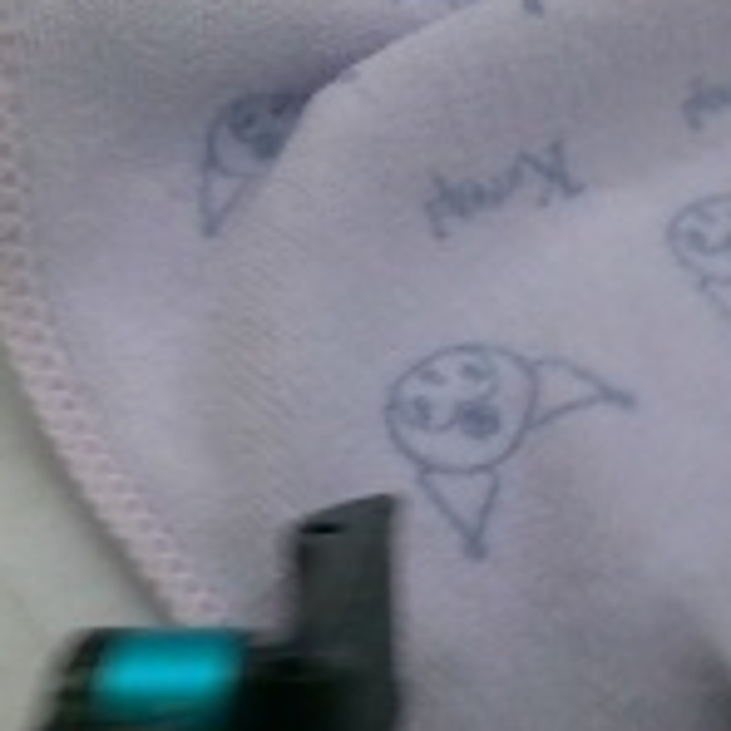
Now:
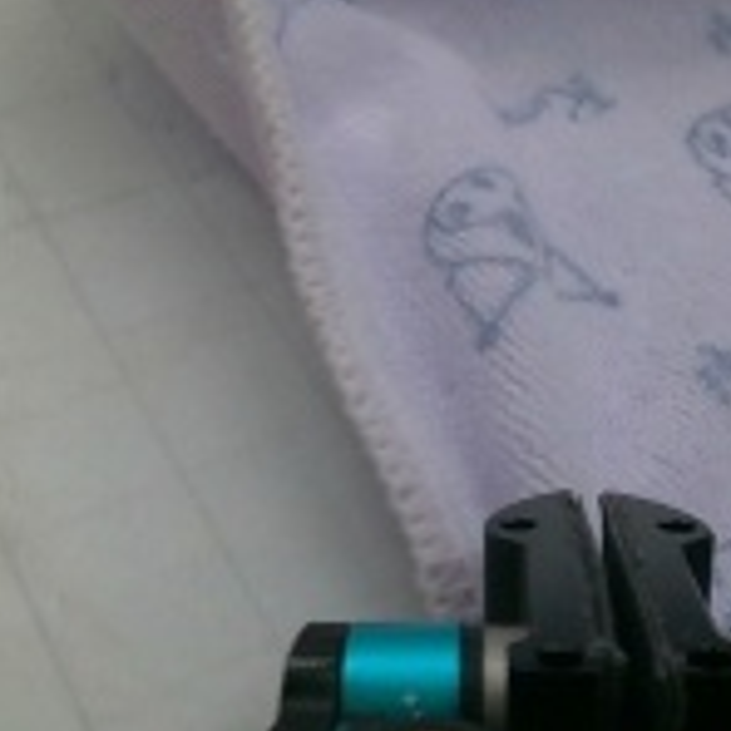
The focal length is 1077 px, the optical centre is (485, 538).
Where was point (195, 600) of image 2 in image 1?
out of view
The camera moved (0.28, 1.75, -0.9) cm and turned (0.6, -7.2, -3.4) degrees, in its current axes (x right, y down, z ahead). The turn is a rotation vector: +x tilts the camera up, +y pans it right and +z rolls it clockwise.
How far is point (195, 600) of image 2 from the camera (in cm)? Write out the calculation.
Same point in image 1: out of view, so can't triangulate
Depth by eye: about 11.5 cm
